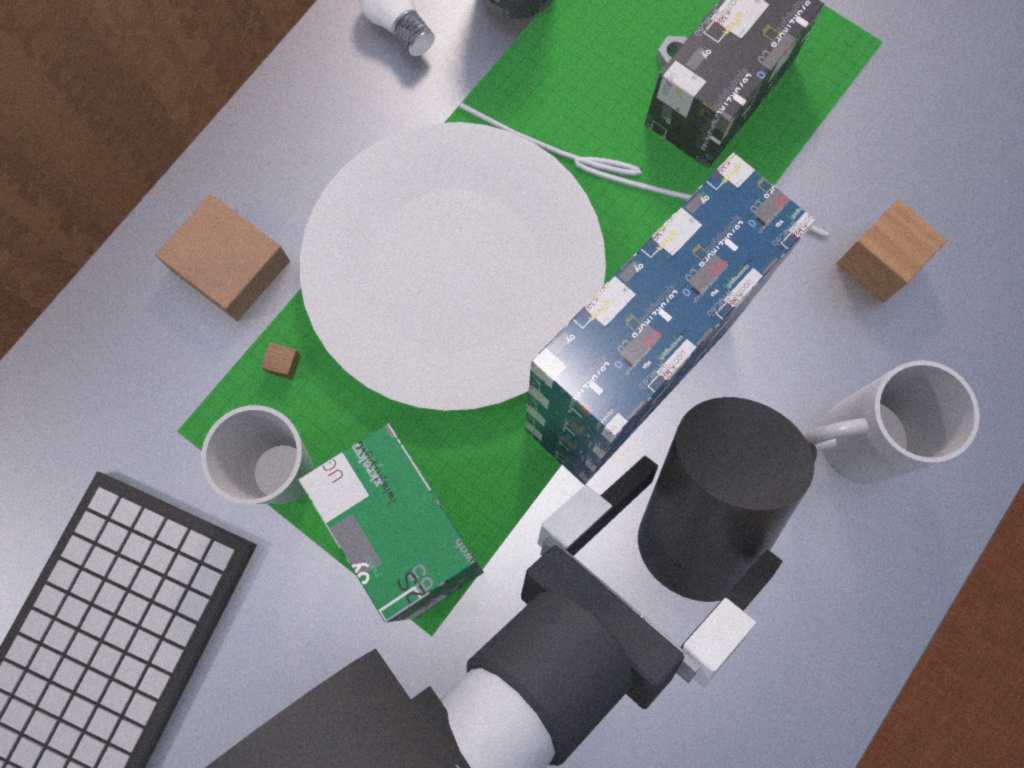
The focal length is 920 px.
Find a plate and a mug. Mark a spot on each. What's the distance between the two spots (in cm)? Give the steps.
Plate: at (448, 263), depth ≈ 72.6 cm
Mug: at (723, 495), depth ≈ 53.7 cm
Gap in the image plane ≈ 23.5 cm
Depth gap = 72.6 - 53.7 = 18.9 cm
Distance = sqrt(gap in the image plane^2 + depth gap^2) = sqrt(23.5^2 + 18.9^2) = 30.2 cm
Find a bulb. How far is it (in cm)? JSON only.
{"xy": [400, 23], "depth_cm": 74.5}
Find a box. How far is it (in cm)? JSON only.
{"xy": [727, 72], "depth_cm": 68.4}
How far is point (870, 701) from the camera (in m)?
0.655
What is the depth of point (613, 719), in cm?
65.2
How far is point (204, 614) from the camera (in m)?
0.654
